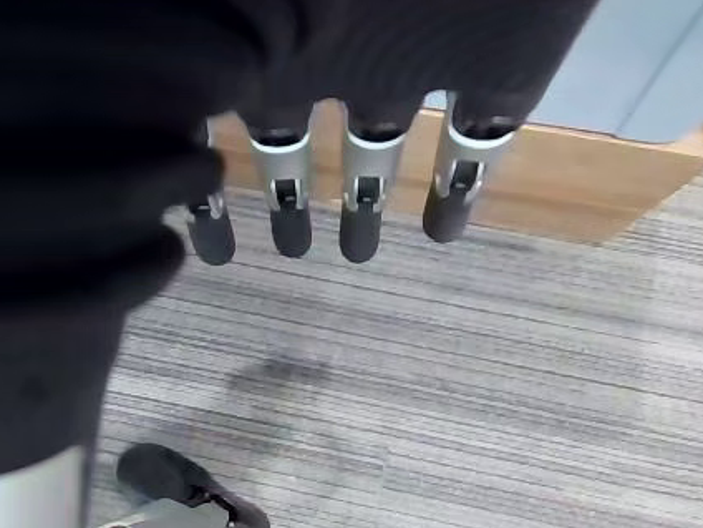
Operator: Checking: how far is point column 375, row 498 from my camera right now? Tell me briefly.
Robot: Somewhere near 0.582 m.
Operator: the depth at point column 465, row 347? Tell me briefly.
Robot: Estimated at 0.658 m.
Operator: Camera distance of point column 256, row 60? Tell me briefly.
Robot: I'd estimate 0.068 m.
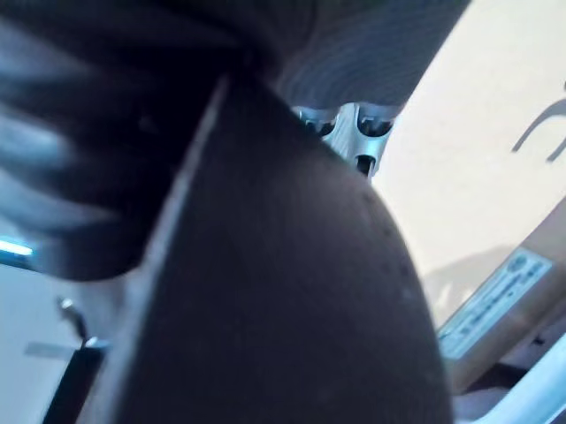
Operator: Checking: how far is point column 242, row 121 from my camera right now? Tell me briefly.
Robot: Somewhere near 0.061 m.
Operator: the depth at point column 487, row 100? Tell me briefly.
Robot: Estimated at 0.297 m.
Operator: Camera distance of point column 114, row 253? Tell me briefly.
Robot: I'd estimate 0.061 m.
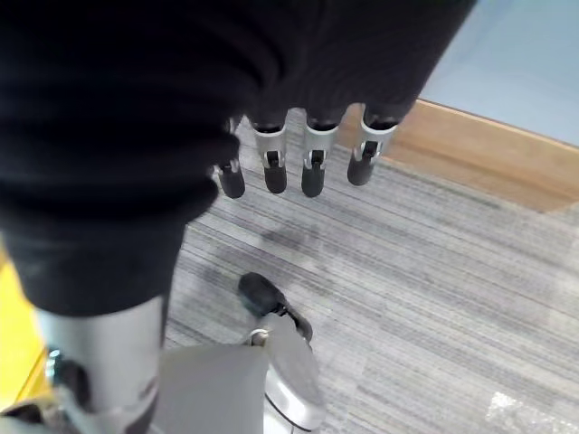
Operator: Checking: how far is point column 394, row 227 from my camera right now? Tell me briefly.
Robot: Somewhere near 0.611 m.
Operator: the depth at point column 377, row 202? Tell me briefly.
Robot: Estimated at 0.623 m.
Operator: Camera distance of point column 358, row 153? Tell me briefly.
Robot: I'd estimate 0.154 m.
